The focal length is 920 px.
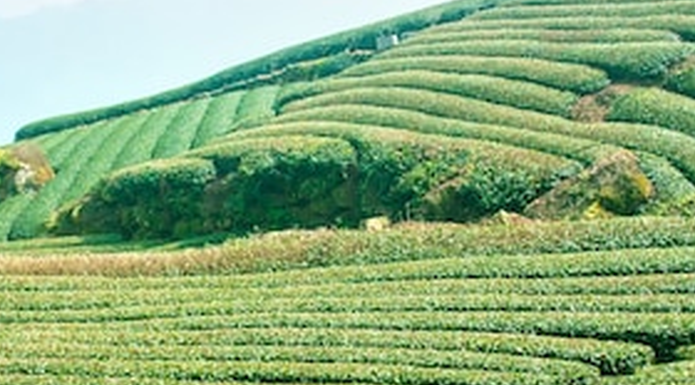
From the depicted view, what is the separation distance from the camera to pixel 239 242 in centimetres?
3860

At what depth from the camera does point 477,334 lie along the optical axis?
24.5 metres

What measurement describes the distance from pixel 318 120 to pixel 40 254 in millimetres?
18738

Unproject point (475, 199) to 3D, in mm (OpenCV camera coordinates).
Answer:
(5401, 379, 40744)

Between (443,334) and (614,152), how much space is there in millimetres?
18613

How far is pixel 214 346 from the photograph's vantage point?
23.6 meters

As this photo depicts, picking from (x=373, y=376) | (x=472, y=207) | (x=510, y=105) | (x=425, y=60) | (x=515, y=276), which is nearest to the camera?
(x=373, y=376)

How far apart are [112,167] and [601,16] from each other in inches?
1339

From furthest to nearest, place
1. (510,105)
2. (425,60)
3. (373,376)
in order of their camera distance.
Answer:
1. (425,60)
2. (510,105)
3. (373,376)

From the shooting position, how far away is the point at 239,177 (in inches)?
1818

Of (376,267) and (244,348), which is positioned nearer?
(244,348)

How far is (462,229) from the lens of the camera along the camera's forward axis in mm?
35891

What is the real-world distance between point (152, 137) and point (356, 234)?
3847cm

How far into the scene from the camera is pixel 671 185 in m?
40.0

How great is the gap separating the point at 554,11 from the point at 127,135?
3386cm

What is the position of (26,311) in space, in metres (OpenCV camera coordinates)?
(-10.38, 3.82, 28.44)

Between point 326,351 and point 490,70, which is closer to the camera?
point 326,351

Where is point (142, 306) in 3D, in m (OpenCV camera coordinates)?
(-6.60, 3.67, 28.85)

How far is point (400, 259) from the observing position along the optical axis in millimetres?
34660

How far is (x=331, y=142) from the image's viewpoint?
153ft

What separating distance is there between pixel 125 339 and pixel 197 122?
50237 millimetres

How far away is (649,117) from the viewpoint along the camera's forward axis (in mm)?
47204

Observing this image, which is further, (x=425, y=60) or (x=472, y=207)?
(x=425, y=60)
